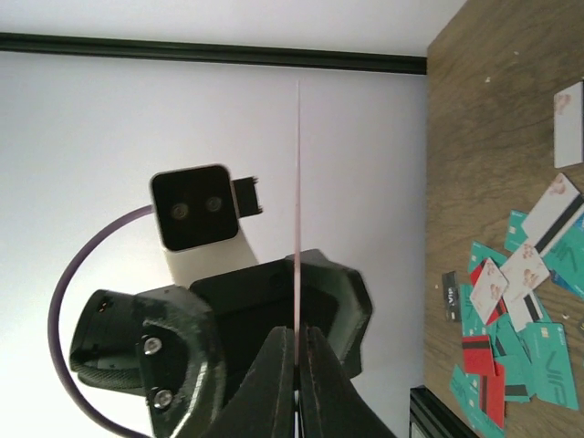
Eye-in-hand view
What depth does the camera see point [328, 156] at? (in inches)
31.4 in
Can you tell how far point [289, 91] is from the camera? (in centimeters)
79.7 cm
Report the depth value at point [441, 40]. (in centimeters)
69.5 cm
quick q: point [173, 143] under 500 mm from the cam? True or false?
false
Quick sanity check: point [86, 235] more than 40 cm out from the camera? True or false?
true
